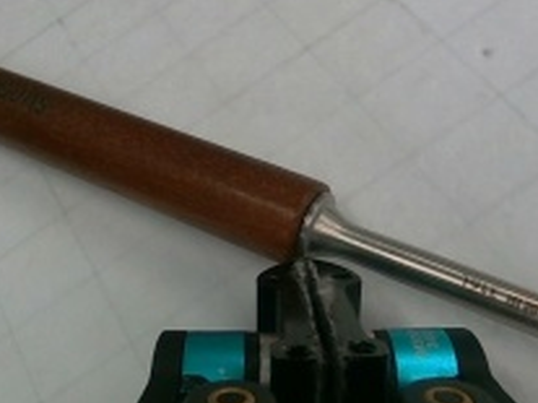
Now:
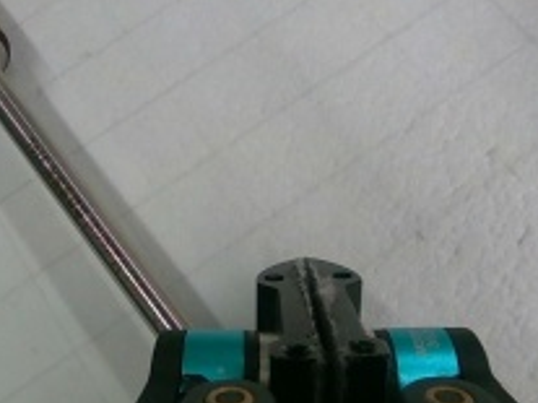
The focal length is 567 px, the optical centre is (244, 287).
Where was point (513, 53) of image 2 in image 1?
out of view
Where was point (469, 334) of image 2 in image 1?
on the gripper
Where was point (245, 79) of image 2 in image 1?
out of view
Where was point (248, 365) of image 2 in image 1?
on the gripper
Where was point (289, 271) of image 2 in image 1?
on the gripper
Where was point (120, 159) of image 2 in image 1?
out of view
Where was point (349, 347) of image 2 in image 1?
on the gripper
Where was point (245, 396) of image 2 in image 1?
on the gripper
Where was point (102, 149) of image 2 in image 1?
out of view
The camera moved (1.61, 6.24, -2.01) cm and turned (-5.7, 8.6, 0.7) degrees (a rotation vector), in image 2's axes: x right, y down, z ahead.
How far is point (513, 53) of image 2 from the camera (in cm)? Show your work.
In image 1: out of view, so can't triangulate
Depth: about 12.3 cm
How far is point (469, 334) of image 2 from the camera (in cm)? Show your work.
In image 1: it moves with the camera, so can't triangulate
Depth: about 8.2 cm
